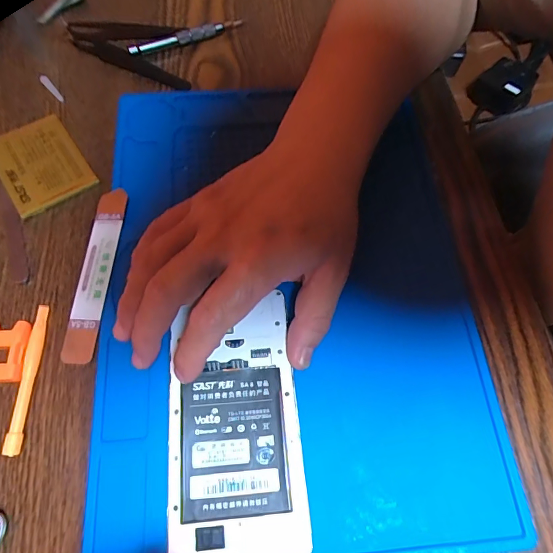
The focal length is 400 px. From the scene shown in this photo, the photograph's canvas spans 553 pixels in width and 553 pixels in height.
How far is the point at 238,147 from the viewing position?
0.302 m

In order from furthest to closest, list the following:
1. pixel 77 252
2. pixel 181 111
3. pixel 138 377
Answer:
pixel 181 111 > pixel 77 252 > pixel 138 377

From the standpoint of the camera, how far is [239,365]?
230 mm

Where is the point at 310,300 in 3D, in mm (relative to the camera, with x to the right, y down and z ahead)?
(19, 14, 228)

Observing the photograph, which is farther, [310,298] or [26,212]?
[26,212]

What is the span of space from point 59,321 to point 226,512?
147mm

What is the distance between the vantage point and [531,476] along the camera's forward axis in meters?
0.220

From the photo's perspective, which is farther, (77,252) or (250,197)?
(77,252)

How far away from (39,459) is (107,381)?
0.051 metres

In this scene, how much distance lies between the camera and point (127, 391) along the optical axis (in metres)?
0.227

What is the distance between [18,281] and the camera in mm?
252

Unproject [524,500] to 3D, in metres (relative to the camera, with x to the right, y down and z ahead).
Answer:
(0.133, 0.120, 0.215)

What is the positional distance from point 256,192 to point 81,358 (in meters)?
0.141

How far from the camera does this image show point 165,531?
200mm

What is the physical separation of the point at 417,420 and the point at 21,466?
0.717ft

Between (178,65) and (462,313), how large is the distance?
0.307 metres

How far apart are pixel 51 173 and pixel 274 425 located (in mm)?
228

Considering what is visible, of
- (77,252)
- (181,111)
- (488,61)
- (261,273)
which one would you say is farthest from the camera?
(488,61)

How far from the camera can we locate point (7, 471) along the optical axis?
213 millimetres

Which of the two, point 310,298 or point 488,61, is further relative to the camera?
point 488,61

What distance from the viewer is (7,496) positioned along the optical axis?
0.209m

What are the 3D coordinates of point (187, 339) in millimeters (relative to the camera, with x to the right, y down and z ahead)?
(-45, 32, 203)

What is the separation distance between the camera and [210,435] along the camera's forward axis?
0.216 m
